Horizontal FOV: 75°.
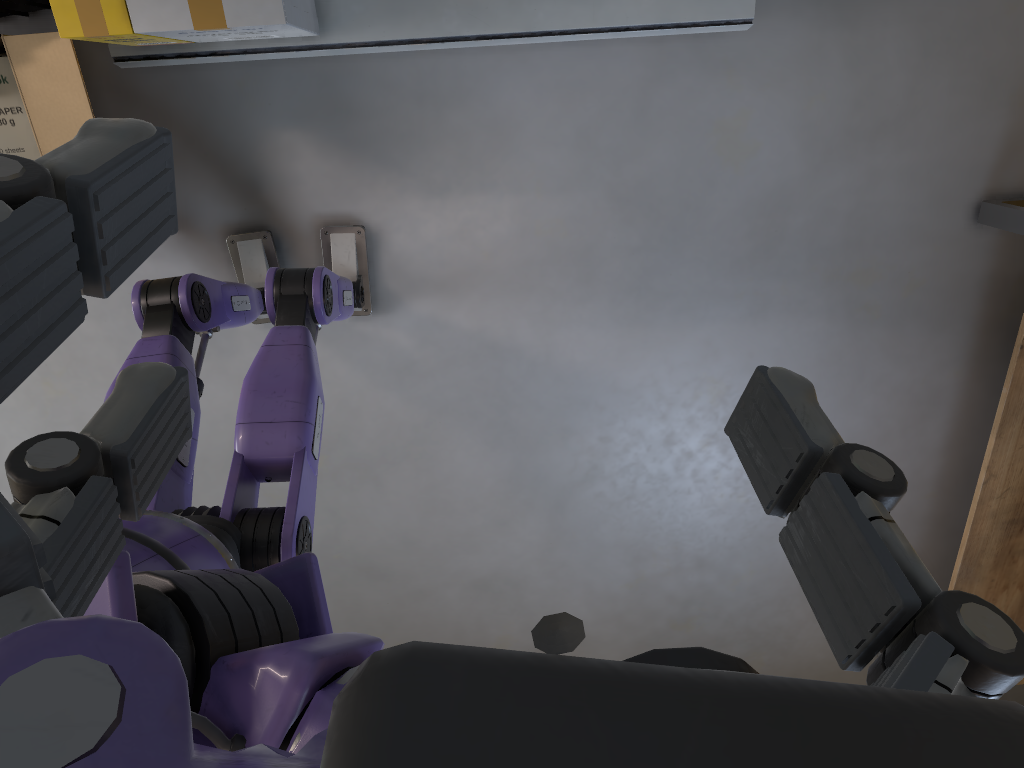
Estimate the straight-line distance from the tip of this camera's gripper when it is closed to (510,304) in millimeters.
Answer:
1469

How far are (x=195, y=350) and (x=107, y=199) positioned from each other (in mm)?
1649

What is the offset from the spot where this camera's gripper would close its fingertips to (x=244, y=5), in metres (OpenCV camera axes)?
(-0.382, -0.543, 0.823)

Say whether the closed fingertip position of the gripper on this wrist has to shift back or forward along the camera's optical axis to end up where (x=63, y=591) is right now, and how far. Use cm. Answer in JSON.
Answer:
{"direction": "back", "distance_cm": 4.2}

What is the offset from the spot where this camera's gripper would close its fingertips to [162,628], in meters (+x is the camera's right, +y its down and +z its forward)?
(-0.171, 0.132, 0.188)

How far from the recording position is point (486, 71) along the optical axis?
55.09 inches

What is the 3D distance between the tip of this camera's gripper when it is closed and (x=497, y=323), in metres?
1.48

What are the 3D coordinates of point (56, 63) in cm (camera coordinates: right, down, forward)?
(-77.2, -54.3, 113.8)

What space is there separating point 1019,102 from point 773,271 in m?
0.63

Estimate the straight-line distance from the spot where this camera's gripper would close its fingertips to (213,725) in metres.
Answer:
0.27

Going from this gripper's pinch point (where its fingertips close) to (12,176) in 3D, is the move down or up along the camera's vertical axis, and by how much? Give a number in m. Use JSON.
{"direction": "up", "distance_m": 0.021}

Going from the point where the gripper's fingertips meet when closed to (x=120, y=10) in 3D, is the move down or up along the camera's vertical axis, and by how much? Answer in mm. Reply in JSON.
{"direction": "up", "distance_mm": 536}

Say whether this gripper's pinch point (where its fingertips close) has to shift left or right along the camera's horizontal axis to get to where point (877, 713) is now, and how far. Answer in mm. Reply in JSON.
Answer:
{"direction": "right", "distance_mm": 22}

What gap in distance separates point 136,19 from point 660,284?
3.765 feet

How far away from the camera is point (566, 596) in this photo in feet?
6.56

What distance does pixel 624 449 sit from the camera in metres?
1.80

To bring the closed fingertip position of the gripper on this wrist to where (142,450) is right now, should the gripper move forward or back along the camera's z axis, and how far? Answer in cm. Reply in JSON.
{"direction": "back", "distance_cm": 2.0}

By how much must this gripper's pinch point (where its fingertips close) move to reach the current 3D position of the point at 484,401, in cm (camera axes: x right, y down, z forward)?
(-6.3, 5.2, 155.9)

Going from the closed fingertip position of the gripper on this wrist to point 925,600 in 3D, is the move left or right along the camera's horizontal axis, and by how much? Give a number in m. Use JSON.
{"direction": "right", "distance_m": 0.076}

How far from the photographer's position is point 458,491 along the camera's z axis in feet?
5.96
